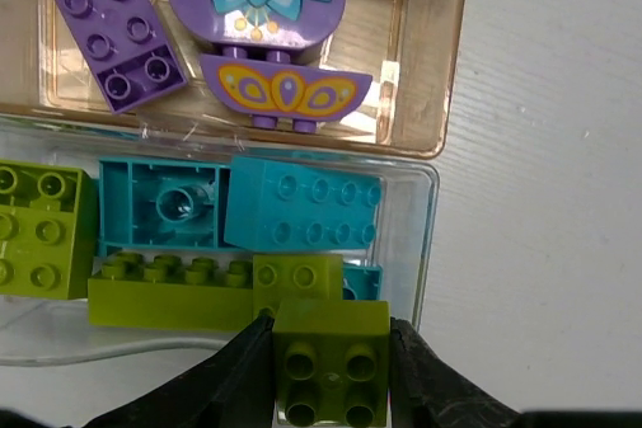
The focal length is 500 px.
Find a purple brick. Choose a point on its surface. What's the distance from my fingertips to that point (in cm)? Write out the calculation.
Where the fingertips would meet: pixel (333, 330), depth ≈ 14.9 cm
Purple brick: pixel (113, 29), depth ≈ 18.5 cm
Ahead = object depth − fingertip depth = 18.5 − 14.9 = 3.6 cm
Right of the fingertips ≈ -8.4 cm
Down from the fingertips ≈ -10.8 cm
Total distance = √(ahead² + right² + down²) = √(3.6² + (-8.4)² + (-10.8)²) = 14.1 cm
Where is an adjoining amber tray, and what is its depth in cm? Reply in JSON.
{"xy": [444, 53], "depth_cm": 16.5}
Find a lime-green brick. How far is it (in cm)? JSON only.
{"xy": [329, 381], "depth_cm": 13.6}
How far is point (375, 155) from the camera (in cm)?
16.5
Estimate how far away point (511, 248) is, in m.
0.246
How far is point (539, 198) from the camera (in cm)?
24.3
